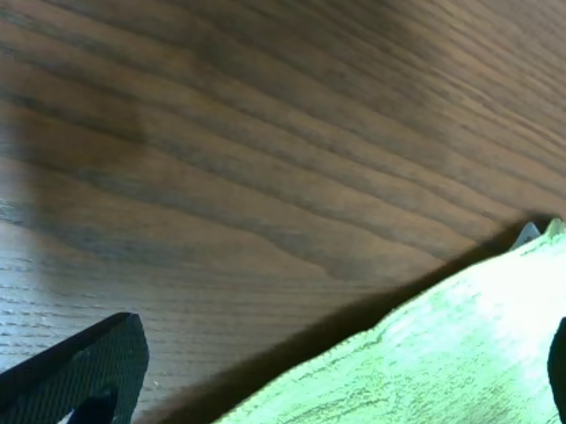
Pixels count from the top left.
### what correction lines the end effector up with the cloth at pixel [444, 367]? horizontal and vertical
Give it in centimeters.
Move 5.0 cm right and 10.5 cm down to align with the cloth at pixel [444, 367].

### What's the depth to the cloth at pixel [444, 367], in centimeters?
21.6 cm from the camera.

